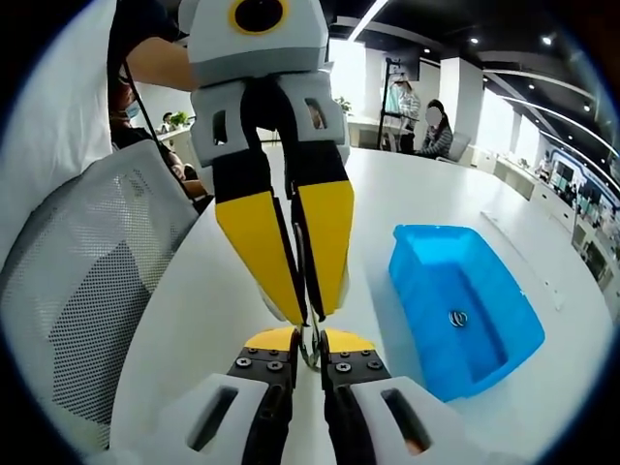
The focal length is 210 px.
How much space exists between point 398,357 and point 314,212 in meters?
0.141

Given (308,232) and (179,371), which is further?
(179,371)

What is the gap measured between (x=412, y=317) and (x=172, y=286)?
0.782 ft

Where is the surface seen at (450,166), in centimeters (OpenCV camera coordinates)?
(58.6, -29.7, 67.7)

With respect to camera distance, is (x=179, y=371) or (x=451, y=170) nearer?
(x=179, y=371)

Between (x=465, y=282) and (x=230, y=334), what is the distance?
25.6 cm

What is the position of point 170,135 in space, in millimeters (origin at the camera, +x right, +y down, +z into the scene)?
(-2028, -1472, 2178)

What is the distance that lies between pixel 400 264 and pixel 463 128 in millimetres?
4405

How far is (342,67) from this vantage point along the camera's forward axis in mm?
2913

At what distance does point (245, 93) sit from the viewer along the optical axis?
0.086 m

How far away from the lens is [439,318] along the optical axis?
0.372 ft

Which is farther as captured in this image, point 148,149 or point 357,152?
point 357,152

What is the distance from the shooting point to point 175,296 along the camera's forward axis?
170 mm

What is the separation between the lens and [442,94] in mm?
2768

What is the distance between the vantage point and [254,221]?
0.217ft

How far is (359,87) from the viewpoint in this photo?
315.0cm

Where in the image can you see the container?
(503, 329)

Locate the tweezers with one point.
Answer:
(310,346)

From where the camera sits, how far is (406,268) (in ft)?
0.555
